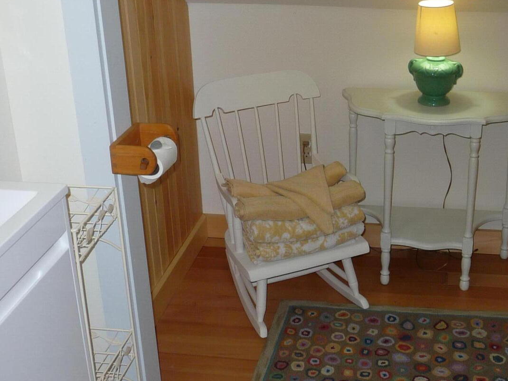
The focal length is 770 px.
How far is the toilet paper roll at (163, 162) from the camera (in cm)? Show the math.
Opposite edges: (165, 136), (149, 184)
Physical span ≈ 11.7 cm
Span in pixels = √((165 − 149)² + (184 − 136)²) = 51 px
Distance = focal length × physical span ÷ span in pixels = 770 × 11.7 ÷ 51 = 176.6 cm
